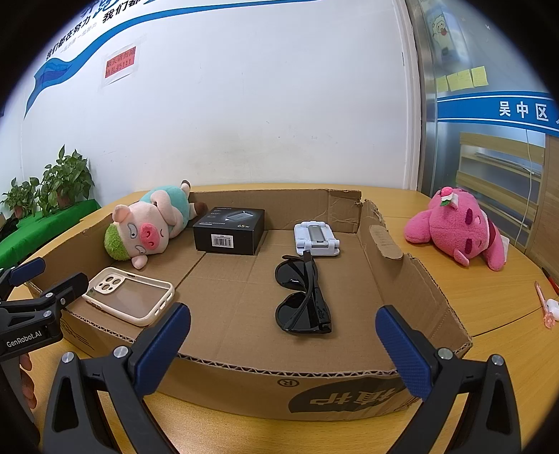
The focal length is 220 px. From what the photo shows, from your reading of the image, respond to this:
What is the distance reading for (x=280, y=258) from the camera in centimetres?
32.2

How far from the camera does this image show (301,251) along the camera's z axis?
0.32m

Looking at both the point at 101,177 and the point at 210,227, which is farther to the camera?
the point at 101,177

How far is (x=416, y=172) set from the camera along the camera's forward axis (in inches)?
32.72

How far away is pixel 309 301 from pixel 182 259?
0.21m

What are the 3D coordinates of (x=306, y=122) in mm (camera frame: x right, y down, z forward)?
(106, -416, 804)

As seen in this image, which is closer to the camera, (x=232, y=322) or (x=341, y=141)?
(x=232, y=322)

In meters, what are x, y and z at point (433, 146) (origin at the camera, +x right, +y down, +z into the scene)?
(0.670, -0.364, 0.748)

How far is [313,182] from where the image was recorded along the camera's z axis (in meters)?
0.89

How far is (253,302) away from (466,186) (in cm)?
83.6

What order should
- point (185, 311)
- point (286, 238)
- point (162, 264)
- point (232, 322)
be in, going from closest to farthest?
point (185, 311)
point (232, 322)
point (162, 264)
point (286, 238)

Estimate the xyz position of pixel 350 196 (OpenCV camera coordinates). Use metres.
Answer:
(0.131, -0.056, 0.388)

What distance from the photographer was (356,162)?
0.85 m

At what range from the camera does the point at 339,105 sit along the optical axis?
2.514 feet

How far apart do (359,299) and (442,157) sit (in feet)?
2.89

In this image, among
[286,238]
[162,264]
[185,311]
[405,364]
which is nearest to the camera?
[405,364]

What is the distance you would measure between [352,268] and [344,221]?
13.0 cm

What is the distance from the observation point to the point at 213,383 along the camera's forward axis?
0.09 meters

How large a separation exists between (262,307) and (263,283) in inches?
1.76

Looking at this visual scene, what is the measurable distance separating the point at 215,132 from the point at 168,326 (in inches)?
35.39

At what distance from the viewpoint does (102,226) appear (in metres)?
0.28

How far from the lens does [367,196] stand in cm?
69.5

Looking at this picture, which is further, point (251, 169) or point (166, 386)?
point (251, 169)
